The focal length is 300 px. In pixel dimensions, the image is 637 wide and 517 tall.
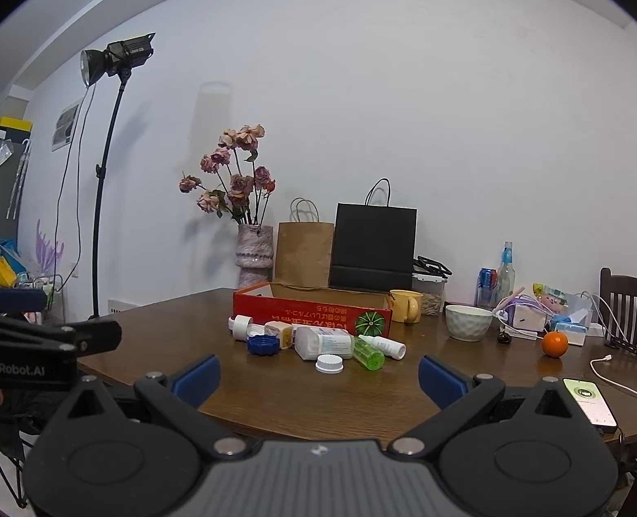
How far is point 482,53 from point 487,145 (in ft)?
1.487

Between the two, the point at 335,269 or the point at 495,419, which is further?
the point at 335,269

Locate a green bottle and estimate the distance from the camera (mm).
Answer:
[368,355], 445 mm

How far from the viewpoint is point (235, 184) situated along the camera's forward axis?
3.020ft

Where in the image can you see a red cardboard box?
(312, 313)

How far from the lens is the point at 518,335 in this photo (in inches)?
25.74

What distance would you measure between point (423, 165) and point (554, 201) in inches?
21.00

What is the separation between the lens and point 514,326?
2.181ft

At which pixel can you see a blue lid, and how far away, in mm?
(263, 344), 476 mm

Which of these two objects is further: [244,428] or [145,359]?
[145,359]

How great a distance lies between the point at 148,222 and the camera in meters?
1.270

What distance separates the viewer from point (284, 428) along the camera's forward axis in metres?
0.271

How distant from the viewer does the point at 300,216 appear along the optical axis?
1.098m

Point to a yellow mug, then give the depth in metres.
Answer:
(406, 317), 0.768 metres

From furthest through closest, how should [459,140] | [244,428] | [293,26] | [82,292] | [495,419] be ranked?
[82,292] → [293,26] → [459,140] → [244,428] → [495,419]

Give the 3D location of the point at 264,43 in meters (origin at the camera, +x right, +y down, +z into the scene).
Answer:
(-0.247, -0.994, 1.124)

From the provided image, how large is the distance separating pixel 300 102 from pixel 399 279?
2.538 ft

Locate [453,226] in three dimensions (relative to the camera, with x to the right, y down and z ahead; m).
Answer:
(0.461, -0.117, 0.972)

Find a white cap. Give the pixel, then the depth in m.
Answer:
(329, 363), 0.426 m

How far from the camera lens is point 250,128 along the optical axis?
0.810 m

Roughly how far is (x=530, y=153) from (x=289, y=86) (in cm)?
97.2

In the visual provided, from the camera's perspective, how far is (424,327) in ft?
2.399
